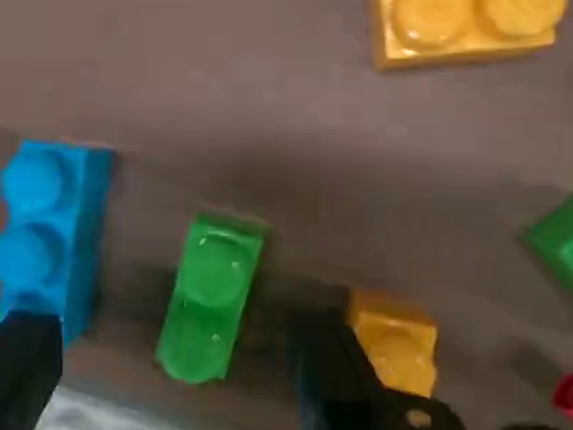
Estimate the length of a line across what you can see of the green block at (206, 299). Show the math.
True span ≈ 3.0 cm
Edge pixels: (172, 289), (244, 310)
Span in pixels = √((244 - 172)² + (310 - 289)²) = 75 px
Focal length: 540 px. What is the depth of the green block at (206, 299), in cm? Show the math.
Depth = focal length · true span / span in pixels = 540 · 3.0 / 75 = 21.6 cm
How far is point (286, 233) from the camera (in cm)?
25.8
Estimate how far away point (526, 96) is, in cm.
23.9
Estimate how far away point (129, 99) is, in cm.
26.7
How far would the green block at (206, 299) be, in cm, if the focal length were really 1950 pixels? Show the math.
Depth = focal length · true span / span in pixels = 1950 · 3.0 / 75 = 78.0 cm
